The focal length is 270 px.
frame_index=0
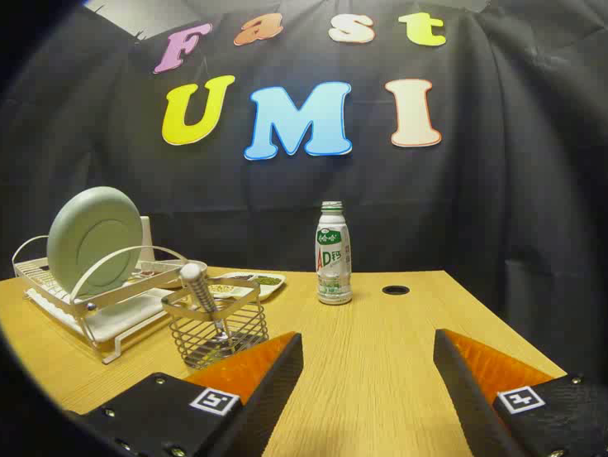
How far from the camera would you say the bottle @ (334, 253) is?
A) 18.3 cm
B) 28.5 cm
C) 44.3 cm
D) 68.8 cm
C)
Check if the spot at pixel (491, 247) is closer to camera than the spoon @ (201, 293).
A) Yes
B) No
B)
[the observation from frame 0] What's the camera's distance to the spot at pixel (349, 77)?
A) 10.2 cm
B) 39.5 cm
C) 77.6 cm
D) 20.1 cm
C)
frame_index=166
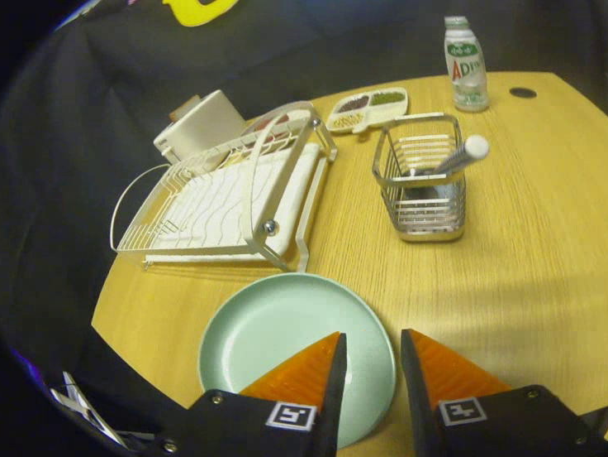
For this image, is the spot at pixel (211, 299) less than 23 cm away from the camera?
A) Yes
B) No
B)
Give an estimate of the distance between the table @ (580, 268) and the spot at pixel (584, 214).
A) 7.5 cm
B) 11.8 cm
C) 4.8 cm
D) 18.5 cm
A)
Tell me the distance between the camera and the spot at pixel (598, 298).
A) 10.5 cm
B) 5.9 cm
A)
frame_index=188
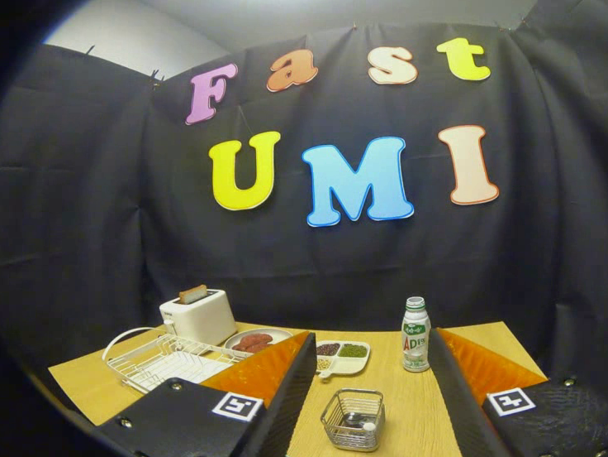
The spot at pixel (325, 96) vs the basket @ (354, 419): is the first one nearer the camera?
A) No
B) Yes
A)
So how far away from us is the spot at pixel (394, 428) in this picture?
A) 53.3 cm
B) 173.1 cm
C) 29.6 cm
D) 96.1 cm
C)
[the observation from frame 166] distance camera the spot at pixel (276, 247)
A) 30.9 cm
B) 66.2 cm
A)
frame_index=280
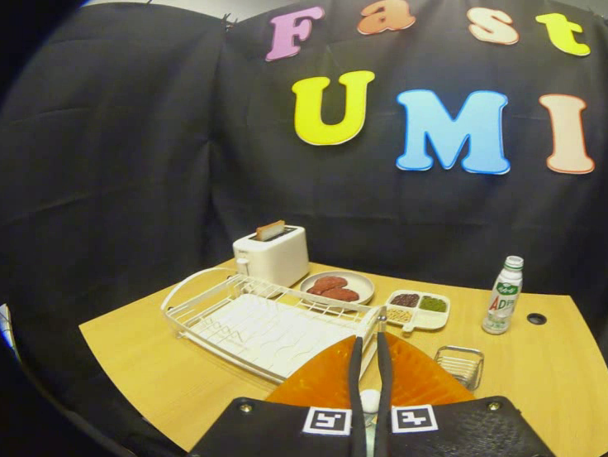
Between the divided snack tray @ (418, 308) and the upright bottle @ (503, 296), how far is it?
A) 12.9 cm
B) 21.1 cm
B)
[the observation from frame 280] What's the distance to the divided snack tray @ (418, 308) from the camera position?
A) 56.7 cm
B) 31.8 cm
A)
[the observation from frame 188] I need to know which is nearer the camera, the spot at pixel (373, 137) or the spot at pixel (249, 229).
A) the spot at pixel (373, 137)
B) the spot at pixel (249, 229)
A)
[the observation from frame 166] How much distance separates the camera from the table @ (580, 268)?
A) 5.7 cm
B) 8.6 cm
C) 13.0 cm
C)
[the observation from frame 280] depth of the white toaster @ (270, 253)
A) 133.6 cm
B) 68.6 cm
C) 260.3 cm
B)
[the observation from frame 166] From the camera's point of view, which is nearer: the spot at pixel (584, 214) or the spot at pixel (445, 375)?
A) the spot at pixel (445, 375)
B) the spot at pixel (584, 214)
A)
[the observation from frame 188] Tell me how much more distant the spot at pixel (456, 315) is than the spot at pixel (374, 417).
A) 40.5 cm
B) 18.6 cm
A)
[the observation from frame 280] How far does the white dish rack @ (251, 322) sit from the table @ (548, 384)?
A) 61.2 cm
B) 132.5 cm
A)
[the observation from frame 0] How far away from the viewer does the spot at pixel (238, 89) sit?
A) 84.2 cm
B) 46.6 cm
A)
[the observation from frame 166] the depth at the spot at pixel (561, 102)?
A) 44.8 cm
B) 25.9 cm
B)
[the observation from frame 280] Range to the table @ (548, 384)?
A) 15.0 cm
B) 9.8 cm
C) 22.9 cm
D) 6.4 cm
C)
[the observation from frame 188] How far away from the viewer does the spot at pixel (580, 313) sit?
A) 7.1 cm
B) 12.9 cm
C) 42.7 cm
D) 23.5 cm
C)
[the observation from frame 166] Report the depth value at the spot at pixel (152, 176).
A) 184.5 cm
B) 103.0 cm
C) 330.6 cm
B)
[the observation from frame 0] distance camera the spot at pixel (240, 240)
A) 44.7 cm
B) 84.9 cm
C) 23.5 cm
B)
